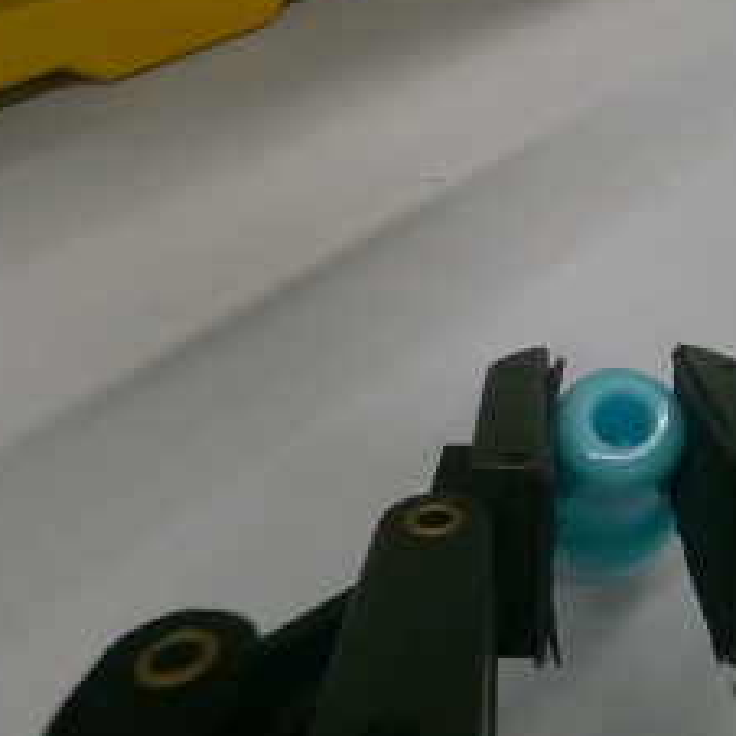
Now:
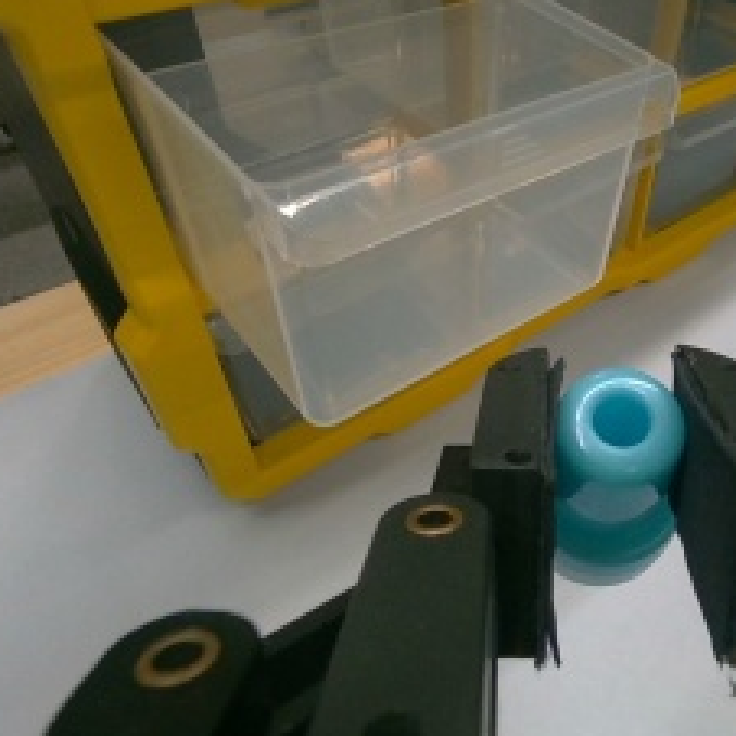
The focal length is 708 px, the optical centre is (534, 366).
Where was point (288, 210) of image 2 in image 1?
out of view
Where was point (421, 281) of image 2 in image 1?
out of view
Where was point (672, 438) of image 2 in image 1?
moved
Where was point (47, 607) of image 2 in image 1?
out of view
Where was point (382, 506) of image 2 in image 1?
[70, 190]
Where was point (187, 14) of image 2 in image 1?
out of view
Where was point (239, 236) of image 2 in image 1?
out of view
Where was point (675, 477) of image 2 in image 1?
on the gripper
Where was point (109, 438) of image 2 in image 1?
out of view
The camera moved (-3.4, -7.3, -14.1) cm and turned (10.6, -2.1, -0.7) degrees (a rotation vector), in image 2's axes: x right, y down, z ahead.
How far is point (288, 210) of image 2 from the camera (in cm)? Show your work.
Same point in image 1: out of view, so can't triangulate
Depth by eye ≈ 13.5 cm
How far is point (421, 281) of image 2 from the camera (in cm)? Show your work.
Same point in image 1: out of view, so can't triangulate
Depth by eye ≈ 18.7 cm
